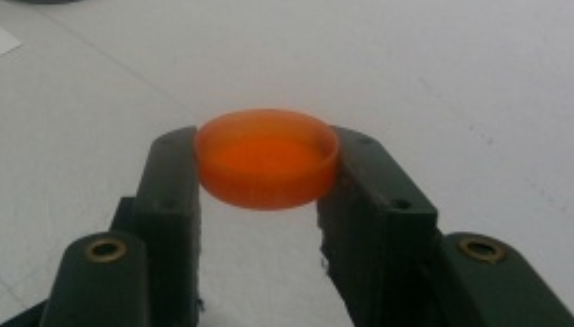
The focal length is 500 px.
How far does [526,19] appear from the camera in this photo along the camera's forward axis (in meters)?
0.278

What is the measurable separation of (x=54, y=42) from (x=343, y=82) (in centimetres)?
13.1

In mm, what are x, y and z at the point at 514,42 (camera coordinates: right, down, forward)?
(111, -60, 262)

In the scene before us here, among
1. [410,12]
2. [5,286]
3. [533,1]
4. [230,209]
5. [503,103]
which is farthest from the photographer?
[533,1]

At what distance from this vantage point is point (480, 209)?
0.612 feet

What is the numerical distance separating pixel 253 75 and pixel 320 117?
3.6 cm

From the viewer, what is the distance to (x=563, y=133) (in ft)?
0.726

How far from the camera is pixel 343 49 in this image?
23.9cm

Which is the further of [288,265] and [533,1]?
[533,1]

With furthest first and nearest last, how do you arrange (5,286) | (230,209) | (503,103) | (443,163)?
(503,103)
(443,163)
(230,209)
(5,286)

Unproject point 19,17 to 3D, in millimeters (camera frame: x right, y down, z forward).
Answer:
(-127, -69, 221)

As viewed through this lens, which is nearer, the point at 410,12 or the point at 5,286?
the point at 5,286

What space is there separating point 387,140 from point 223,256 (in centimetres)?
8.4

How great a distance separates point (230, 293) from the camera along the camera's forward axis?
15.0 centimetres

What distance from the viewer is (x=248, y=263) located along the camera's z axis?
6.20 inches

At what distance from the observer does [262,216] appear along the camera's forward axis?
0.170 meters

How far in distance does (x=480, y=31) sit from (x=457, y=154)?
94mm

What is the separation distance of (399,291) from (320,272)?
82 millimetres

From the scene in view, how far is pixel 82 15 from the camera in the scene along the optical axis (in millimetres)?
229

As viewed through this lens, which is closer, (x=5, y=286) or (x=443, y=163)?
(x=5, y=286)

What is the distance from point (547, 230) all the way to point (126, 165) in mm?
147

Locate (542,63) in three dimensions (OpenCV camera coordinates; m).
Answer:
(0.119, -0.047, 0.253)

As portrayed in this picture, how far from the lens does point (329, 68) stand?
228mm
